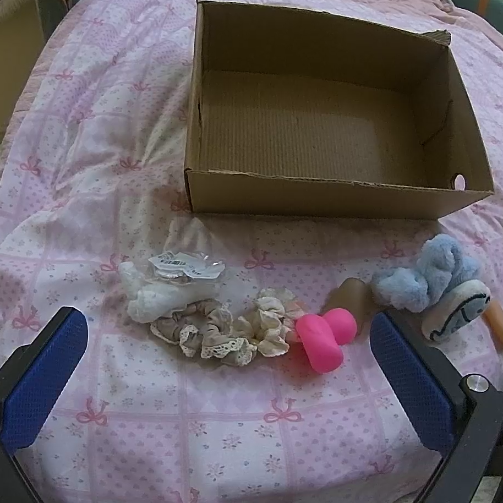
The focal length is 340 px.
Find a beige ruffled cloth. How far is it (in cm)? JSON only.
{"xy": [206, 331], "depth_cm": 22.2}
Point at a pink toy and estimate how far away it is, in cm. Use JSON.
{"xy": [340, 321], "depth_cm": 22.3}
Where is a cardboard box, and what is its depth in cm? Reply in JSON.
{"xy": [316, 112], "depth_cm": 36.9}
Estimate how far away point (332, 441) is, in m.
0.175
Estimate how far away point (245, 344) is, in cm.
20.8
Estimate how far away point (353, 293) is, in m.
0.255
